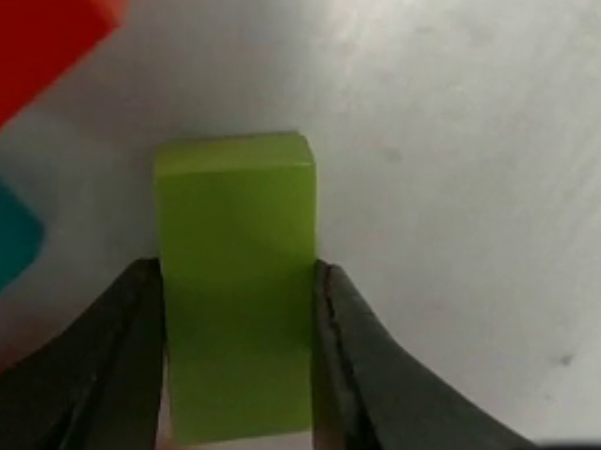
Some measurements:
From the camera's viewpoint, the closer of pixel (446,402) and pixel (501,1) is pixel (446,402).
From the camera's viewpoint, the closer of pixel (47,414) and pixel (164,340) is pixel (47,414).
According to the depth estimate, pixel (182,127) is 14.4 centimeters from the camera.
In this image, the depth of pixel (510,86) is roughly 14.8 centimeters.
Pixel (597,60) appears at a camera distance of 14.8 centimeters.
